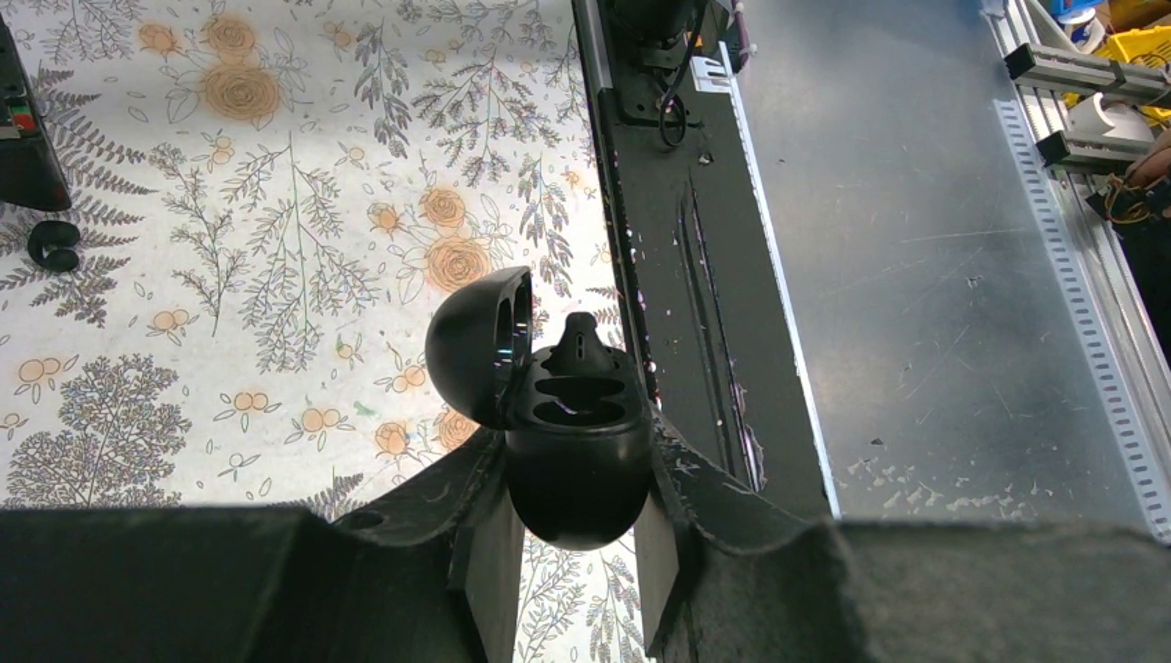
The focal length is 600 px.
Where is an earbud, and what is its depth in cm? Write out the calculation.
Location: (54, 235)
Opposite edges: (52, 271), (55, 220)
Span in pixels = sqrt((55 - 52)^2 + (271 - 220)^2) = 51 px
Real span ≈ 2.7 cm
Distance = focal length * real span / span in pixels = 600 * 2.7 / 51 = 31.8 cm
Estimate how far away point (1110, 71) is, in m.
0.686
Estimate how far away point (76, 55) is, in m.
0.343
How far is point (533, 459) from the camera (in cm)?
8.9
